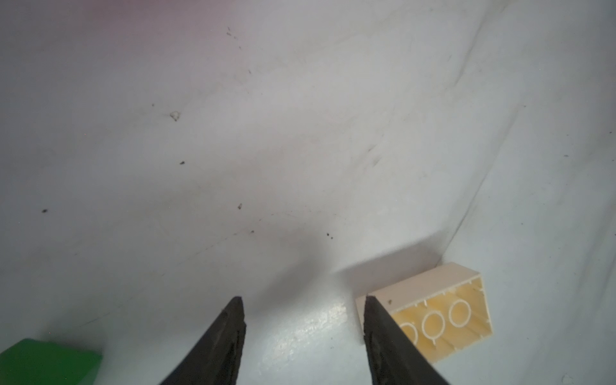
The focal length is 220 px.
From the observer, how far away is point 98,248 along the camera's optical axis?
10.0cm

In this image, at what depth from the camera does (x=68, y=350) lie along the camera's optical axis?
0.094 m

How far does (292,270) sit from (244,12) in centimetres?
12.9

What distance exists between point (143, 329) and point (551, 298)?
0.820 feet

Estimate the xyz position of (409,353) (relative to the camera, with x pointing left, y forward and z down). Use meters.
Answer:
(-0.031, 0.065, 0.046)

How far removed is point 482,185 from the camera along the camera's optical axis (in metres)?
0.137

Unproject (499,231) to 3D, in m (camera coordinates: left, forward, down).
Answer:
(-0.126, 0.139, 0.026)

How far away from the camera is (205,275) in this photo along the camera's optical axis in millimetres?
108

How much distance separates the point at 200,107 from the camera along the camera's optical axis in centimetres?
10.8

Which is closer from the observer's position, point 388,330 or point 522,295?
point 388,330

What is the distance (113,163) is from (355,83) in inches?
5.06

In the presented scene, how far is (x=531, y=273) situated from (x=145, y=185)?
0.238 m

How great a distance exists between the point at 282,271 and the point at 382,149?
8.5 centimetres

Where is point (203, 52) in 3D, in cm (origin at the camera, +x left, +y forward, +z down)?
(5.1, 10.9, -6.4)

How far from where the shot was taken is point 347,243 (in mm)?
121

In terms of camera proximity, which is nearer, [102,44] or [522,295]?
[102,44]

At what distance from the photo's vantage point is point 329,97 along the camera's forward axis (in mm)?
120

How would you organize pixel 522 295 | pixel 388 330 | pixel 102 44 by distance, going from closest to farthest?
pixel 388 330, pixel 102 44, pixel 522 295

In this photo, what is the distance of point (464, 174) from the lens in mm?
135

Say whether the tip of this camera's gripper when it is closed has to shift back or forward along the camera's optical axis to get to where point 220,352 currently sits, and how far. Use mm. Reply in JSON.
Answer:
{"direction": "back", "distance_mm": 25}

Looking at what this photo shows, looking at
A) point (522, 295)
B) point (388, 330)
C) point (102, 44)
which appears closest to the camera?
point (388, 330)

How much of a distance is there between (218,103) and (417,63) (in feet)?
0.384

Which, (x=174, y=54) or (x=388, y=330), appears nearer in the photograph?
(x=388, y=330)

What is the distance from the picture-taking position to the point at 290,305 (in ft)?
0.380

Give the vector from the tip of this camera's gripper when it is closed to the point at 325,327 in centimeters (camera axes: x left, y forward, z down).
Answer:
(-1.1, 2.4, 2.1)

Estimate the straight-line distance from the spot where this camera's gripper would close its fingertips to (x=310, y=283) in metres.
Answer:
0.023

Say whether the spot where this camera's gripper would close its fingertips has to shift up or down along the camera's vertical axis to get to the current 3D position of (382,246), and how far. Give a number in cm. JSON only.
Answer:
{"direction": "up", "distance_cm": 1.9}
